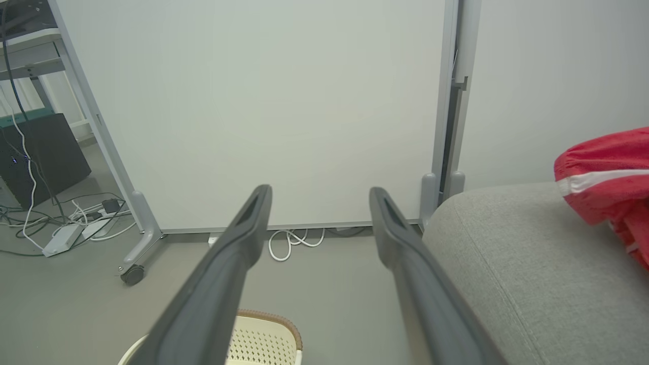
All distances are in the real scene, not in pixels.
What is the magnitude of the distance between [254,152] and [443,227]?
1.778 ft

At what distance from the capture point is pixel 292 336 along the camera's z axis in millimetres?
436

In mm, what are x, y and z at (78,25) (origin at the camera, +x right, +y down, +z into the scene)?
(-643, -409, 609)

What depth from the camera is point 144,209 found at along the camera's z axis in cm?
85.6

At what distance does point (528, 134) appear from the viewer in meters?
0.65

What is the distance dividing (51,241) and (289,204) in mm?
1109

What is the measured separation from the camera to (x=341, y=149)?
2.335ft

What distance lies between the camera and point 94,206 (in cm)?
126.7

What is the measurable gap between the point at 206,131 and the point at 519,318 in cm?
77.0

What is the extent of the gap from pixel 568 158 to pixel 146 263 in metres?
1.13

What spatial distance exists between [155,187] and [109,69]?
36.9 centimetres

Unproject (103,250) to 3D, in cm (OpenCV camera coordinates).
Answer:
(-87.5, 28.1, 95.4)

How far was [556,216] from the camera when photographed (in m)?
0.32

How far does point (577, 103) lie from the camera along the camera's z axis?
0.59 meters

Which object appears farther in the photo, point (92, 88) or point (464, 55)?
point (92, 88)

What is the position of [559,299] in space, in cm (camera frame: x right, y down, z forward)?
(22.6, 11.5, 22.4)

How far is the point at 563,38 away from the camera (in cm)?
53.5

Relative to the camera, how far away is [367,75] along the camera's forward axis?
618mm

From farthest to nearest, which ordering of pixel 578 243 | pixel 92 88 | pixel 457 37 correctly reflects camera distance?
pixel 92 88 → pixel 457 37 → pixel 578 243

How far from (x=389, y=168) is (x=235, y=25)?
54.5 centimetres

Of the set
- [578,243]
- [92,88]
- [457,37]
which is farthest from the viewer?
[92,88]

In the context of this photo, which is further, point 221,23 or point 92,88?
point 92,88

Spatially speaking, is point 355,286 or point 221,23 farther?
point 355,286
